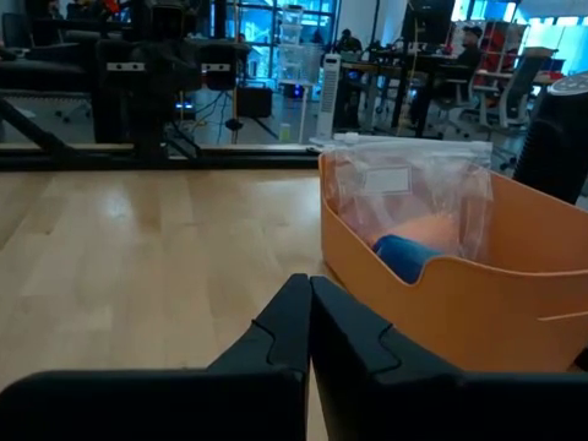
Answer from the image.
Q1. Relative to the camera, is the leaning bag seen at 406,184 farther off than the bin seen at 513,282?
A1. Yes

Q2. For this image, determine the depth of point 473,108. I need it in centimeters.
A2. 461.7 cm

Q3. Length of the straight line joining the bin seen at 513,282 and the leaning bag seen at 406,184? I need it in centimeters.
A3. 21.6 cm

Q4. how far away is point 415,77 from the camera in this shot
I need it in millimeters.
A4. 4394 mm

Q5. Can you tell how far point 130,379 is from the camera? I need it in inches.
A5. 1.4 in

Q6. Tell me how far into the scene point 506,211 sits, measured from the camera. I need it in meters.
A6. 0.423 m

